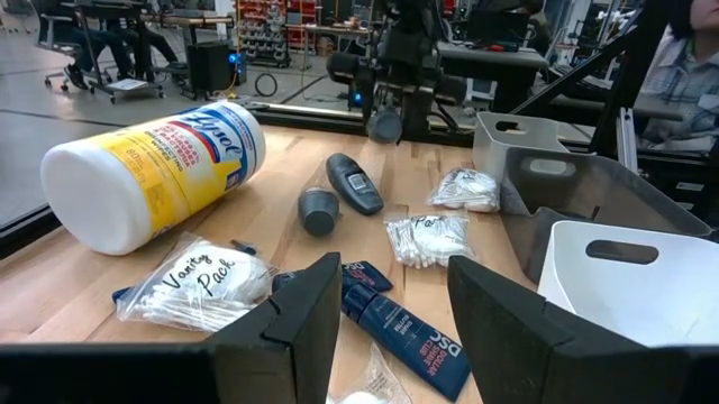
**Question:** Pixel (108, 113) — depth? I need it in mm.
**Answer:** 2817

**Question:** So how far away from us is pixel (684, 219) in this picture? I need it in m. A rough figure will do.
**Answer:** 0.33

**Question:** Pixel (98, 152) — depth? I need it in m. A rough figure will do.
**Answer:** 0.29

